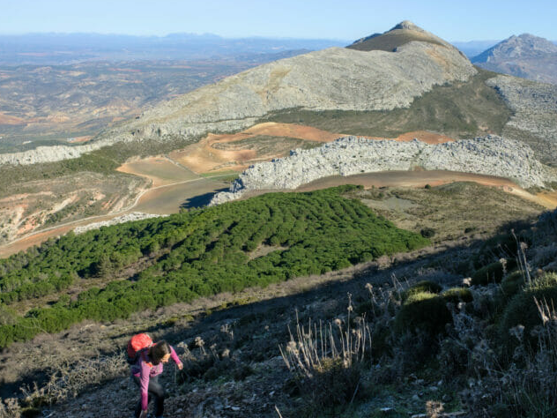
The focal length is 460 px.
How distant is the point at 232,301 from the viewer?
21421 mm

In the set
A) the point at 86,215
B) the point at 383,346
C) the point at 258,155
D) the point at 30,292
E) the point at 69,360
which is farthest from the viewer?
the point at 258,155

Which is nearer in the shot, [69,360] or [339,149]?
[69,360]

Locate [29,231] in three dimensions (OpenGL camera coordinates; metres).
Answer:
(-22.53, -2.01, -45.45)

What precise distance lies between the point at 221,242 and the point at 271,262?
5.34 meters

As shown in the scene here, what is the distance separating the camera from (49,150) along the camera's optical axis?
6040 centimetres

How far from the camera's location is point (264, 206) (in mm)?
38751

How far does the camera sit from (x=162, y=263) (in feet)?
98.8

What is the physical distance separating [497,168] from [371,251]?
34611 mm

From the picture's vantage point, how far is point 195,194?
5350 centimetres

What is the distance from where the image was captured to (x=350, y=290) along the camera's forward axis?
16707 millimetres

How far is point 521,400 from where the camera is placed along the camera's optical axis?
11.7 ft

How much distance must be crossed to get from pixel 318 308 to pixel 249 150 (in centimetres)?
5901

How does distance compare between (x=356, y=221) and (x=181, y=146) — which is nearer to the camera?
(x=356, y=221)

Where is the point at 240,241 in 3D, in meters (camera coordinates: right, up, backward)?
(-2.44, -2.15, -31.40)

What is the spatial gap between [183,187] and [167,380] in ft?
158

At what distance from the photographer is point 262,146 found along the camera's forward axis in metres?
72.7

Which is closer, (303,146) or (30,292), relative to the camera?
(30,292)

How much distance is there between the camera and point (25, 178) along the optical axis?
53448mm

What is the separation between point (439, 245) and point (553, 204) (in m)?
24.6

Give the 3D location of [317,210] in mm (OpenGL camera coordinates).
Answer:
(3331, -95, -37312)

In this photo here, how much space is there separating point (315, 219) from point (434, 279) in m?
24.3

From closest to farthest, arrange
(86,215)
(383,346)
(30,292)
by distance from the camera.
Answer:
1. (383,346)
2. (30,292)
3. (86,215)
